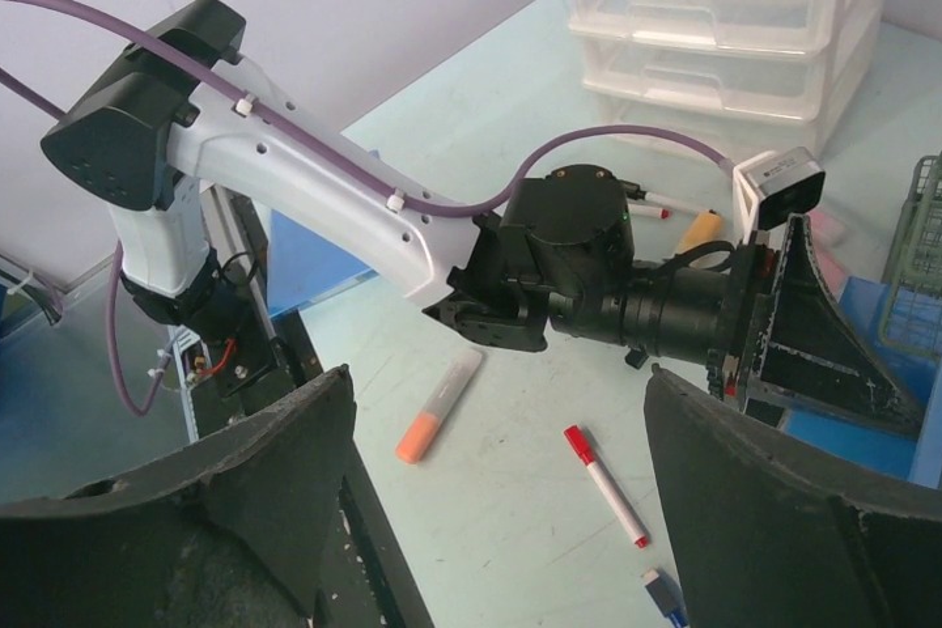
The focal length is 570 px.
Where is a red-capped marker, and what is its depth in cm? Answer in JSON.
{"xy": [575, 435], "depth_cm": 45.3}
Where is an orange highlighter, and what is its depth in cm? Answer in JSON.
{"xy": [412, 445], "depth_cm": 49.1}
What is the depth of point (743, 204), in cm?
33.7
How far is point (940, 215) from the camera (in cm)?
46.0
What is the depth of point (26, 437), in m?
0.696
